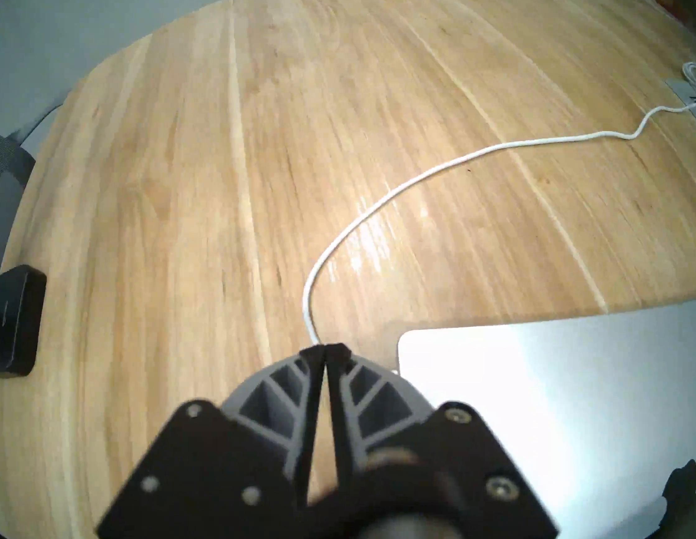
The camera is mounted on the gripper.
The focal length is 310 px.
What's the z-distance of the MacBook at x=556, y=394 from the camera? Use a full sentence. From the viewpoint of this photo, the MacBook at x=556, y=394 is 13.5 centimeters away.
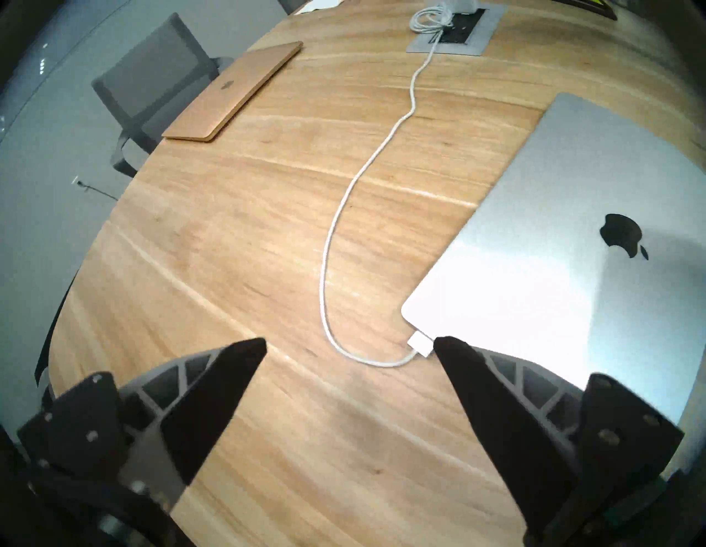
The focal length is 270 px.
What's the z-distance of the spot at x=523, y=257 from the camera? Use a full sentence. From the viewpoint of this photo, the spot at x=523, y=257 is 19.2 centimeters away.
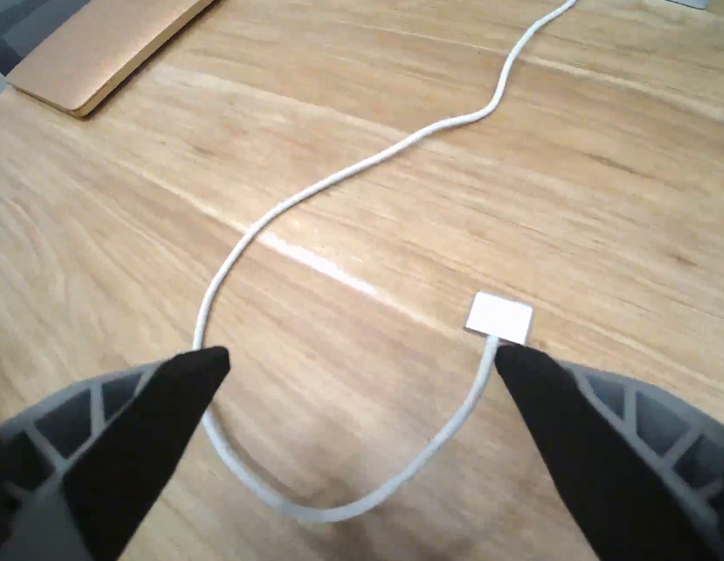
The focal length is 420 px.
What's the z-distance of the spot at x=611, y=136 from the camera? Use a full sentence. From the viewpoint of this photo, the spot at x=611, y=136 is 19.1 centimeters away.
